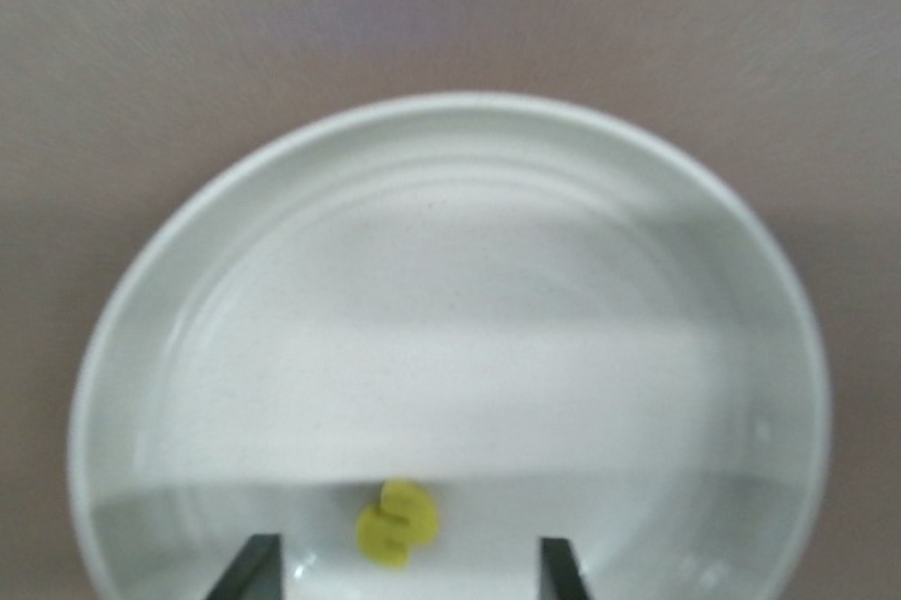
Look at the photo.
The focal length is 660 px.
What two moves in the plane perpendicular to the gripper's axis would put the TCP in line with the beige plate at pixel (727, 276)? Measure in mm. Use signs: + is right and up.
(+83, +72)

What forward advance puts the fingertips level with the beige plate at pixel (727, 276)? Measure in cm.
2.0

